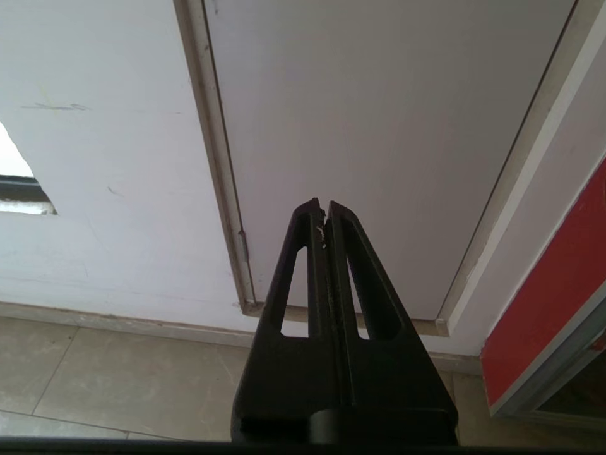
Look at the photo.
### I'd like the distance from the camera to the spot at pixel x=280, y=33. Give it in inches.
25.2 in

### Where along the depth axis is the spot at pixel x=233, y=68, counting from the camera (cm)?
69.1 cm

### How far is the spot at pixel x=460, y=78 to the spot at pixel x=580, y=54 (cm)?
15.8 cm

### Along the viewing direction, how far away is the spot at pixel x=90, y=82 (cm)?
70.5 cm

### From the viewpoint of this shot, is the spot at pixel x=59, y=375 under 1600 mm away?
yep

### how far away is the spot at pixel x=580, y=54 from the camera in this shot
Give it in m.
0.602 m

